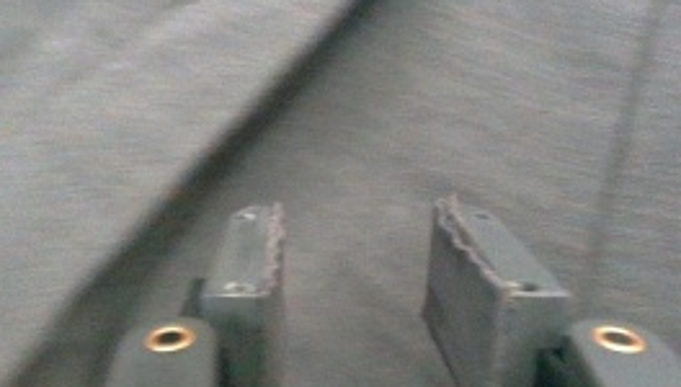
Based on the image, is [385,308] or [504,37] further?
[504,37]

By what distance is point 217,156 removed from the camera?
17.0cm

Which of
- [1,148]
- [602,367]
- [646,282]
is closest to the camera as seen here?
[602,367]

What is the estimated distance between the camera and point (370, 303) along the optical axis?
0.481 feet

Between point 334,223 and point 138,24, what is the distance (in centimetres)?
9.8

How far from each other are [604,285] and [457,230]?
6.9 cm

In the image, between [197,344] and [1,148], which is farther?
[1,148]

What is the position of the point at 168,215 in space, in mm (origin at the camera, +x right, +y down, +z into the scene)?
(-51, 7, 165)

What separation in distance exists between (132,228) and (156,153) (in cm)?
2.4

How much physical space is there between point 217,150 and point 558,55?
0.354 feet

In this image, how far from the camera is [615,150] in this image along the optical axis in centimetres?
16.0

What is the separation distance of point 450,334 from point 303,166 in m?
0.088

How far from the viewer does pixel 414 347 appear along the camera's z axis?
0.460 ft

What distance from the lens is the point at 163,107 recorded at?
174mm

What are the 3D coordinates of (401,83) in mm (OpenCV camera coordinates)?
(19, -34, 178)

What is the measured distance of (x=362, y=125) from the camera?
17.2 cm

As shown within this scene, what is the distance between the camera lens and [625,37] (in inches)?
6.97

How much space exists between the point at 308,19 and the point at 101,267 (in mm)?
100

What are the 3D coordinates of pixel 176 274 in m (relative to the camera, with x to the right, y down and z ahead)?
(-0.048, 0.024, 0.159)

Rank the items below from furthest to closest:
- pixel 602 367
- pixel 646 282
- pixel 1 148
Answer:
pixel 1 148 → pixel 646 282 → pixel 602 367

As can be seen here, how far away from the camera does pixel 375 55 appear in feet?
0.604

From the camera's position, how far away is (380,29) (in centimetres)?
18.9
